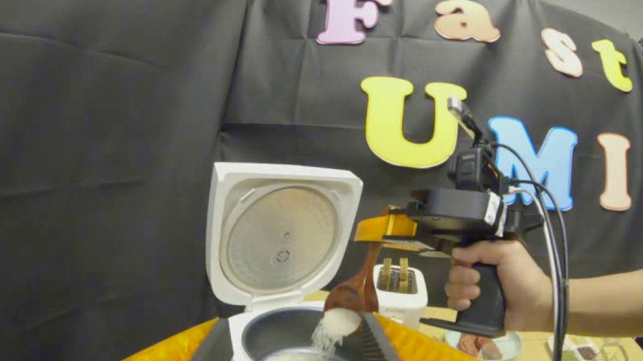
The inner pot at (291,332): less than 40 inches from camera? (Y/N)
Y
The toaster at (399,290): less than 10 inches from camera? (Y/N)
N
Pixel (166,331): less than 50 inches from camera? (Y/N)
Y
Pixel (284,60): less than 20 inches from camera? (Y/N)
N
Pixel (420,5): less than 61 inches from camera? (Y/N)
Y
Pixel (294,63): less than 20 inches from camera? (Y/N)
N
